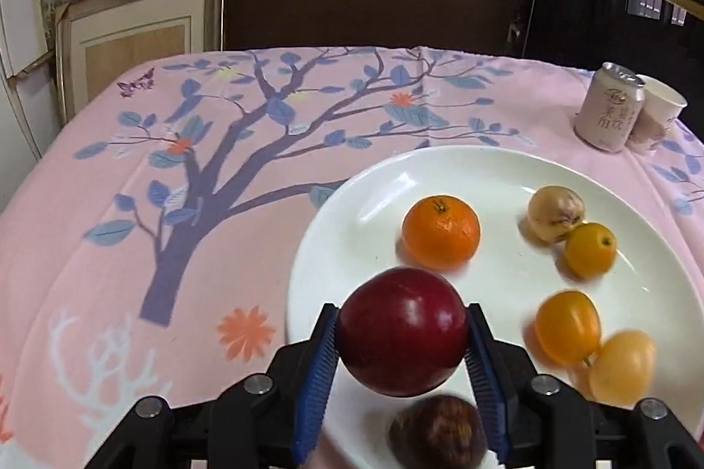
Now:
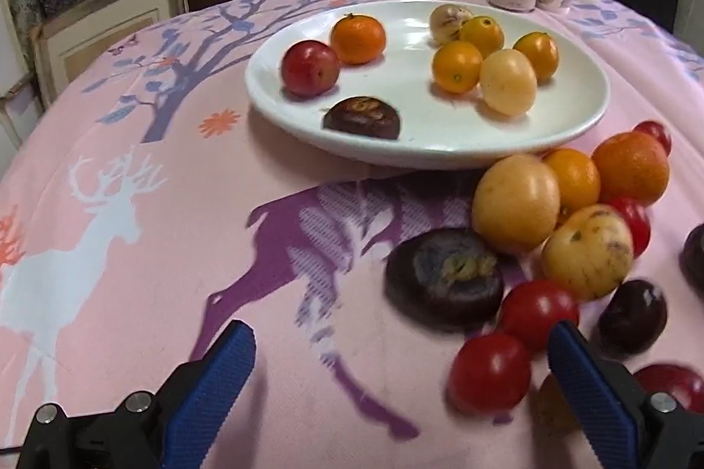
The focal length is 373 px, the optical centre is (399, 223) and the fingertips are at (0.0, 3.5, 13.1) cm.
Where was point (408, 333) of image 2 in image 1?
out of view
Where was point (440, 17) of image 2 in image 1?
[548, 210]
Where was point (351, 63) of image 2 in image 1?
[431, 268]
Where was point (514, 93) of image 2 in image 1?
[624, 388]
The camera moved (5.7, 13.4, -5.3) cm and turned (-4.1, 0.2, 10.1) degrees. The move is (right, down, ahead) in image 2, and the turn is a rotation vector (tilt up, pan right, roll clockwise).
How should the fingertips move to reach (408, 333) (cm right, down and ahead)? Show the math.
In image 1: out of view, so can't triangulate
Estimated depth ≈ 14.3 cm
Right of the camera ≈ 0.3 cm
Down from the camera ≈ 4.4 cm
From the fingertips = (right, down, depth) − fingertips = (0.3, 4.4, 14.3) − (0.0, 3.5, 13.1) = (0.3, 0.9, 1.2) cm
Would the fingertips close on that exact spot? maybe
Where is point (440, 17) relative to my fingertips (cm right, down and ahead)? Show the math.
In image 1: (548, 210)
Lens distortion: too large to triangulate
Estimated depth ≈ 28.1 cm
Right of the camera ≈ 3.5 cm
Down from the camera ≈ -17.6 cm
From the fingertips = (right, down, depth) − fingertips = (3.5, -17.6, 28.1) − (0.0, 3.5, 13.1) = (3.5, -21.1, 15.0) cm
Would the fingertips close on that exact spot? no
